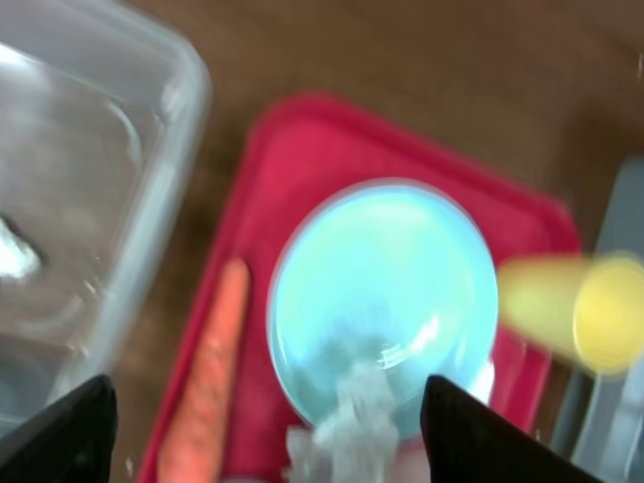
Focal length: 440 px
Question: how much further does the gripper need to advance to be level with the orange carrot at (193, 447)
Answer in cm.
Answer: 10.6 centimetres

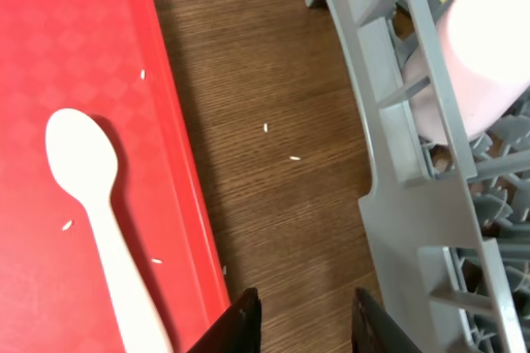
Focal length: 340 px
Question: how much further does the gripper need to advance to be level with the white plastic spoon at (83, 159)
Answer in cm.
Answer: 10.8 centimetres

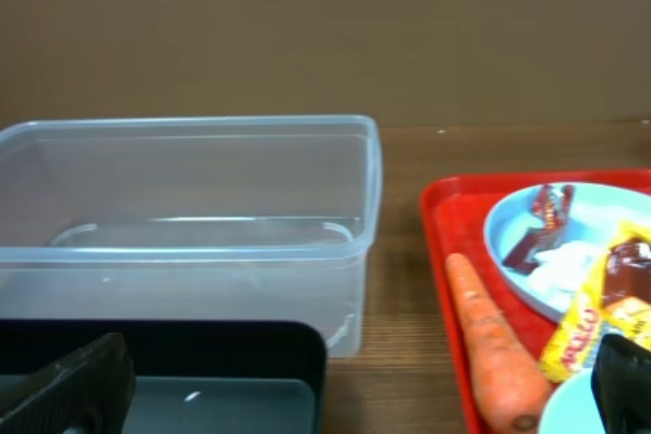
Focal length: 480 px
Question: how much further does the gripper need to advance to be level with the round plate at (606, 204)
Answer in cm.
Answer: 30.9 centimetres

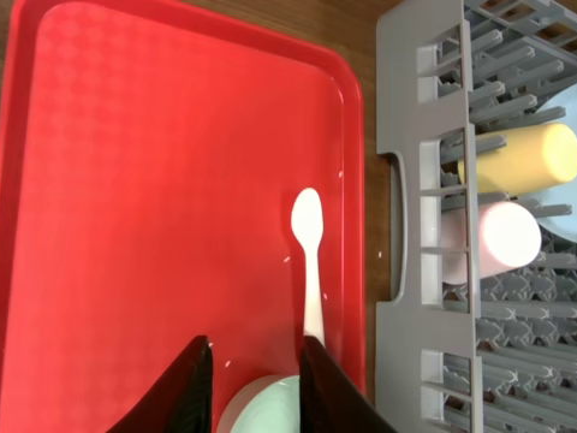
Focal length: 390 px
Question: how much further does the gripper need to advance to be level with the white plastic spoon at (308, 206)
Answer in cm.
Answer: 24.8 centimetres

